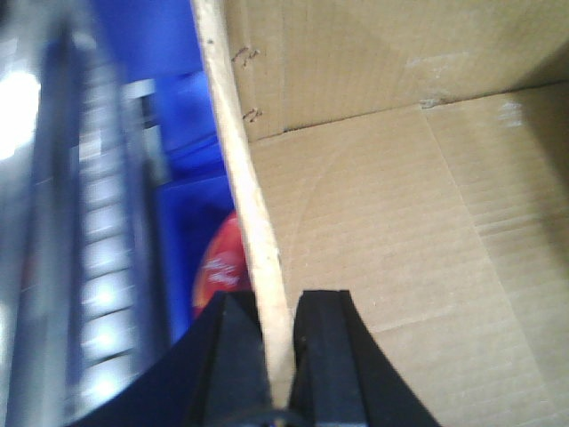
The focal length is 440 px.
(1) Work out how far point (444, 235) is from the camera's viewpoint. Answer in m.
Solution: About 0.308 m
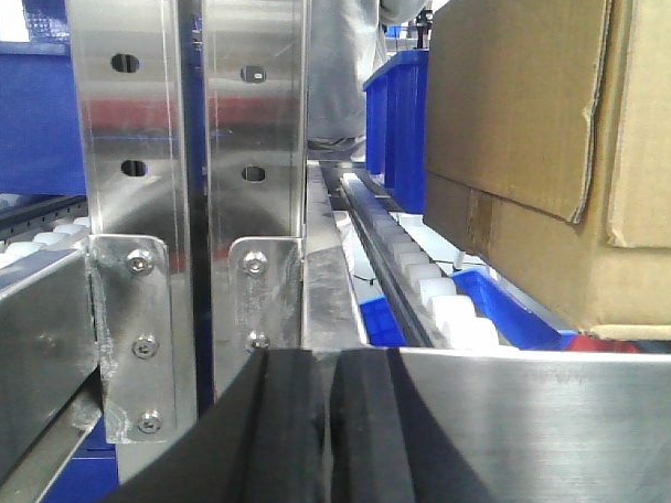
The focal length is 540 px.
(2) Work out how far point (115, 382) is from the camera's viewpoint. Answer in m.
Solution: About 0.296 m
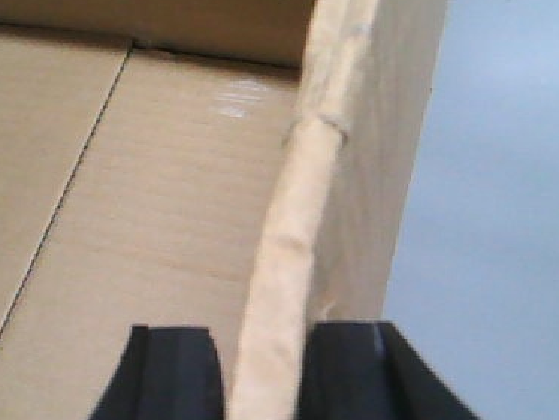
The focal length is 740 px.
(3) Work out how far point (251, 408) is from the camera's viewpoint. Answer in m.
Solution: About 0.088 m
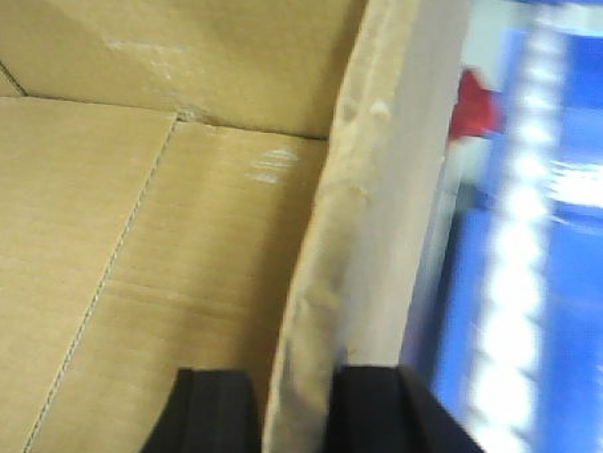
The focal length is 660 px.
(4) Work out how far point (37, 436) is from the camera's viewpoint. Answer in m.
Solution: About 0.294 m
